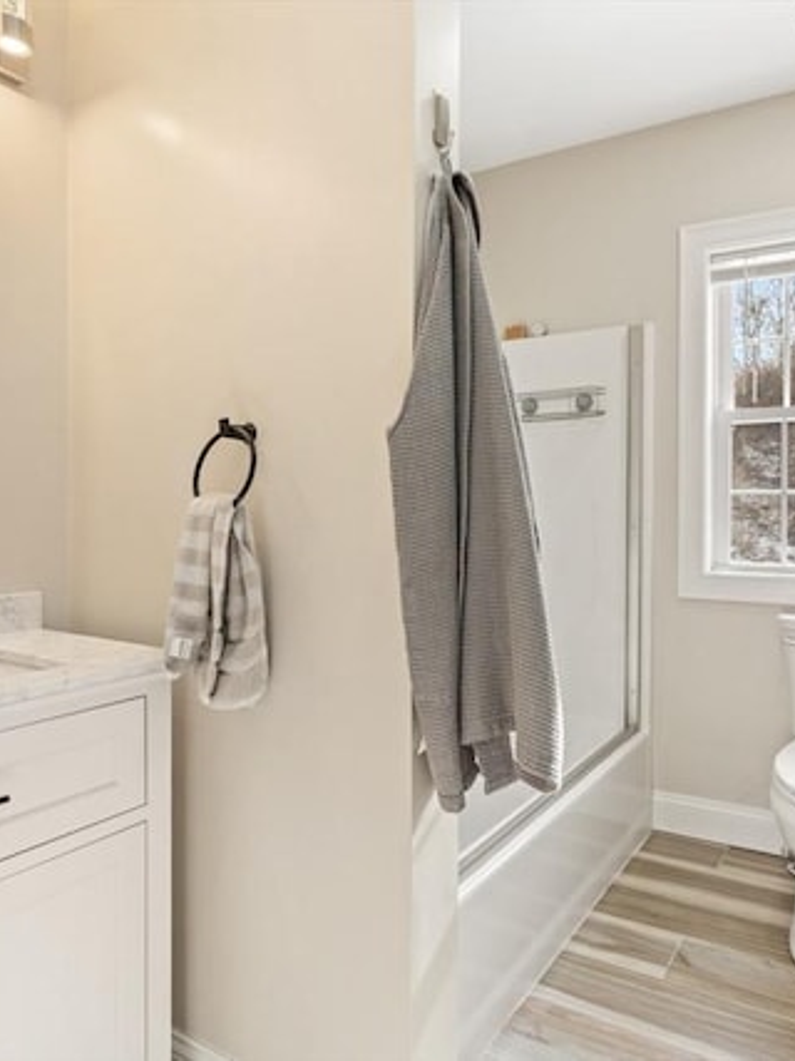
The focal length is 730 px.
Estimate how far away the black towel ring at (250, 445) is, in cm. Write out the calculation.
Edges: (233, 421), (233, 504)
True span: about 15.4 cm
Span in pixels = 504 - 421 = 83 px
Depth = focal length * true span / span in pixels = 730 * 15.4 / 83 = 135.4 cm
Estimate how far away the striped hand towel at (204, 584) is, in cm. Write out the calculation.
Edges: (206, 495), (191, 671)
True span: about 31.0 cm
Span in pixels = sqrt((206 - 191)^2 + (671 - 495)^2) = 177 px
Depth = focal length * true span / span in pixels = 730 * 31.0 / 177 = 127.9 cm
